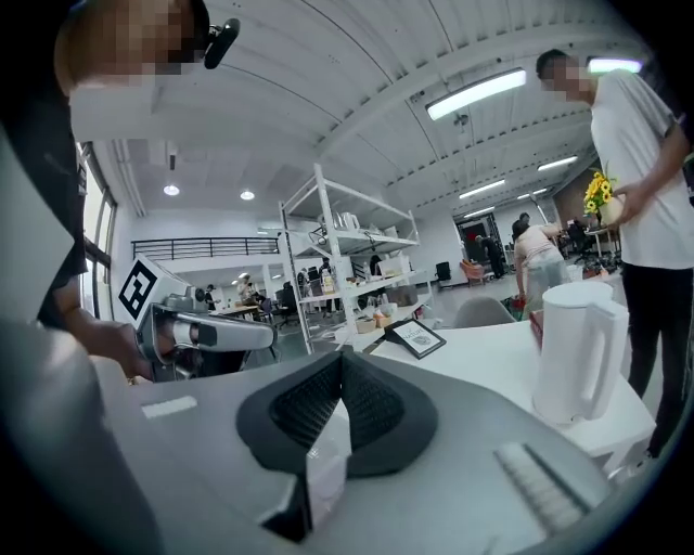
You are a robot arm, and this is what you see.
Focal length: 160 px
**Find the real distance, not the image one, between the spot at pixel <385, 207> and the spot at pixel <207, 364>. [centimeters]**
201.7 centimeters.

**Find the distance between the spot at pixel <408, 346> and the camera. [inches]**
22.8 inches.

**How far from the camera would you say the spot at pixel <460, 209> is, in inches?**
184.0 inches.

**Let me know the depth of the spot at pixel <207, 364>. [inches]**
5.7 inches.

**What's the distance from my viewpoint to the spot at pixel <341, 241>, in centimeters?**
127.5 centimeters.

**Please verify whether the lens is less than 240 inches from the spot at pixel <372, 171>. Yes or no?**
Yes.

